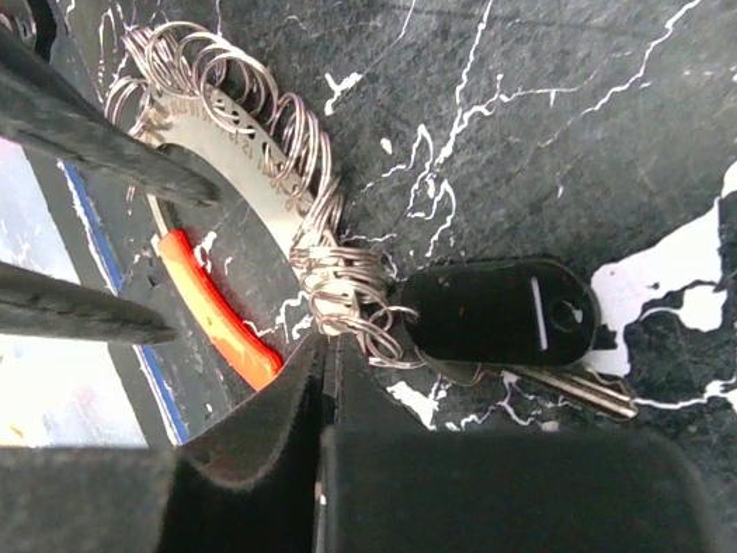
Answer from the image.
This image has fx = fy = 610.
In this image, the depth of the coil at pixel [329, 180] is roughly 15.4 cm.
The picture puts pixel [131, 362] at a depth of 32.0 cm.
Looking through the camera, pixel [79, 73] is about 27.1 cm away.
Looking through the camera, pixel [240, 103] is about 17.6 cm away.
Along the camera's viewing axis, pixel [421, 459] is 3.3 cm out.
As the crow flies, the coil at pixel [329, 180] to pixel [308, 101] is 2.1 cm.
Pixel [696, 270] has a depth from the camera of 9.8 cm.
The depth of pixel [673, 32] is 9.1 cm.
